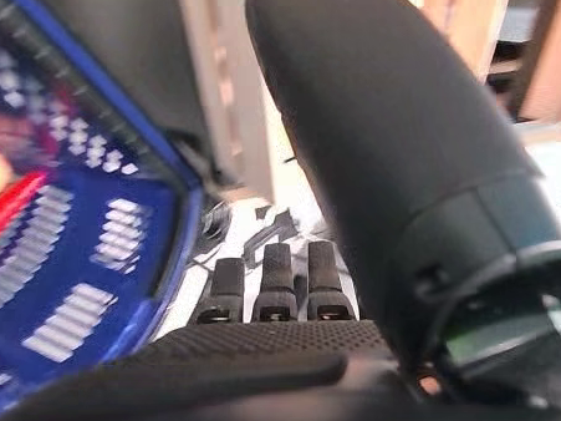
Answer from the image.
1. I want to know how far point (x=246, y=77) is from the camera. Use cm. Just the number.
30.7
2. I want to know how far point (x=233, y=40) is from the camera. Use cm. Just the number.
30.1
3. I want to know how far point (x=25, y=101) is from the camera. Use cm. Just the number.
36.2
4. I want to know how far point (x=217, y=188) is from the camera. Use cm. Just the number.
45.8
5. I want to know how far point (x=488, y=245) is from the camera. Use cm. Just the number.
4.6
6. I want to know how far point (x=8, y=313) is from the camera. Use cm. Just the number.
42.8
